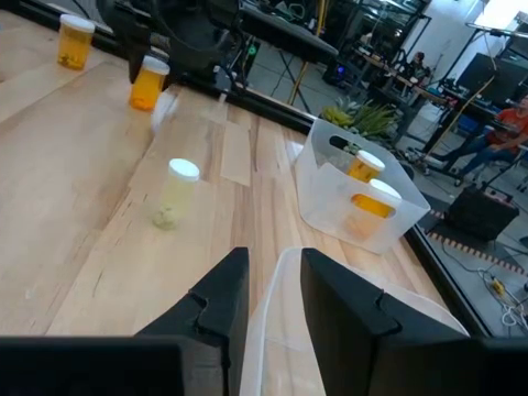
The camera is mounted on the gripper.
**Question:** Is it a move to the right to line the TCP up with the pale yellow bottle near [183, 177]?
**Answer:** no

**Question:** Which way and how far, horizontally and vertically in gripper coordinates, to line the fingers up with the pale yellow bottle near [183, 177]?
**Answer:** left by 2.5 in, down by 1.2 in

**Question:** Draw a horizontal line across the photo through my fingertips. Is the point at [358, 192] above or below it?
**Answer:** above

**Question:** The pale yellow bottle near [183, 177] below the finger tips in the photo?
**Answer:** no

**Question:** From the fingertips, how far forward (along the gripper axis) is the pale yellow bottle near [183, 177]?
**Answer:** 7.5 in

